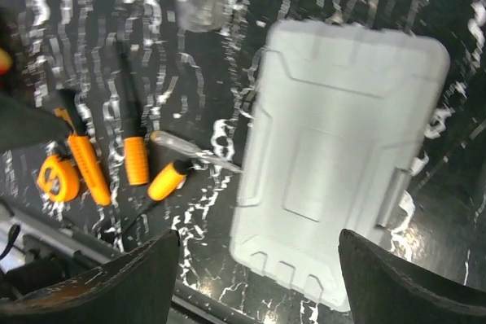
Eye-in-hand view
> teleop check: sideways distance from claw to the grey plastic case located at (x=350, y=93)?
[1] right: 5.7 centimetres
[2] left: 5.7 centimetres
[1]
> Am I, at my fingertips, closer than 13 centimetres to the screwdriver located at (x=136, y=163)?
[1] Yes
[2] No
[2]
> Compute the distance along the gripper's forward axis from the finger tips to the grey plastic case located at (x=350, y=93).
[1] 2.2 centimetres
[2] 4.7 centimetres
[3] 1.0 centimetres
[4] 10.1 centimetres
[4]
